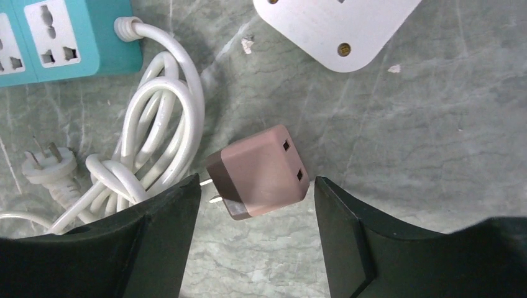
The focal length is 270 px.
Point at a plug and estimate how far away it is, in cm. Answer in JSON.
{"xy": [257, 180], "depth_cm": 13.8}
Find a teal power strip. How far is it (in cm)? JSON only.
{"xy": [63, 38], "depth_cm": 14.8}
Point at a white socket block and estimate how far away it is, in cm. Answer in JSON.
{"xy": [336, 25], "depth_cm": 11.6}
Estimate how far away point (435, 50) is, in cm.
12.0
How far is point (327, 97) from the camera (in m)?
0.141
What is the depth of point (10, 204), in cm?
27.9
